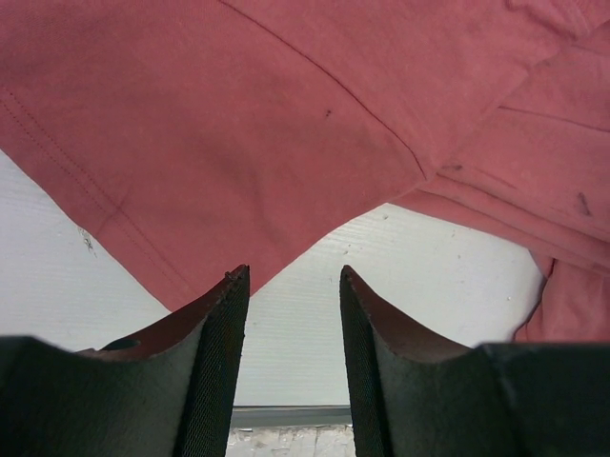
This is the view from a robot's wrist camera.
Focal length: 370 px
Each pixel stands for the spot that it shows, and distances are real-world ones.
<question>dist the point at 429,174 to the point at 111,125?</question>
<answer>around 178 mm</answer>
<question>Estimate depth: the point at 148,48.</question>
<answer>around 183 mm</answer>
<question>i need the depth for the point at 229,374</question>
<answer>around 115 mm</answer>
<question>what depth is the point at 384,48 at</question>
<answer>around 203 mm</answer>
